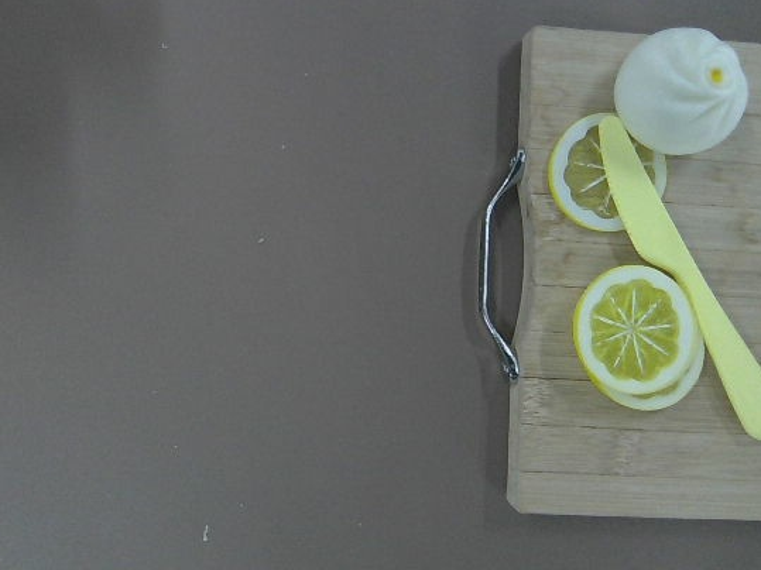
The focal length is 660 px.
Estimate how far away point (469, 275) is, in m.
0.333
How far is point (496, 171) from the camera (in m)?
0.337
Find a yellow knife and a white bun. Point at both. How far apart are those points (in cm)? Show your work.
Yellow knife: at (684, 274), depth: about 31.3 cm
White bun: at (681, 89), depth: about 29.1 cm
Gap in the image plane: about 8.5 cm
Depth gap = 31.3 - 29.1 = 2.2 cm
Distance = sqrt(gap in the image plane^2 + depth gap^2) = sqrt(8.5^2 + 2.2^2) = 8.8 cm
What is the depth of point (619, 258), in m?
0.321
